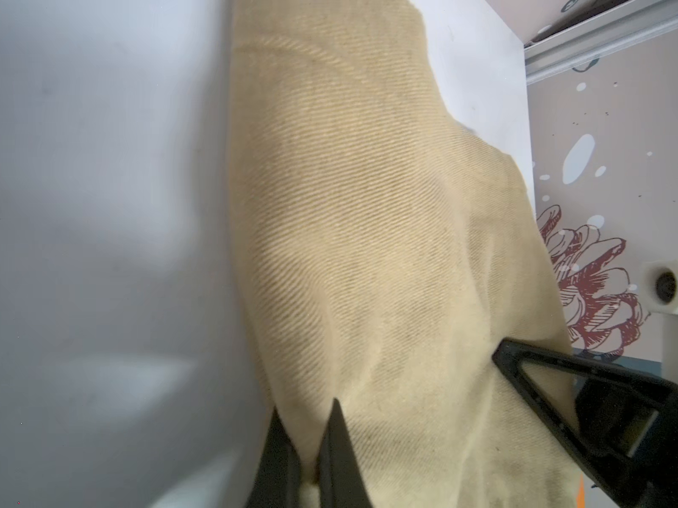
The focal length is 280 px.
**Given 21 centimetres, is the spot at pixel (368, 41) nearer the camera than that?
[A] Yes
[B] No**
[A]

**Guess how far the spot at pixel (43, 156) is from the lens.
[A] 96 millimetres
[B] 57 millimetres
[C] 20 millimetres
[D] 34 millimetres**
[B]

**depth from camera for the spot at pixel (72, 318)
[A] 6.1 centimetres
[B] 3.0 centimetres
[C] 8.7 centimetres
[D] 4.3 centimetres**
[A]

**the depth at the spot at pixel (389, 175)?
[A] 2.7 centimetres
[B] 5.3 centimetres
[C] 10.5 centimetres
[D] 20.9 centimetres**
[C]

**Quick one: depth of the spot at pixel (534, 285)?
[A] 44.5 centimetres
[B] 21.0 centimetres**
[B]

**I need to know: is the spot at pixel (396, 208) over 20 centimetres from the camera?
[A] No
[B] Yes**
[A]

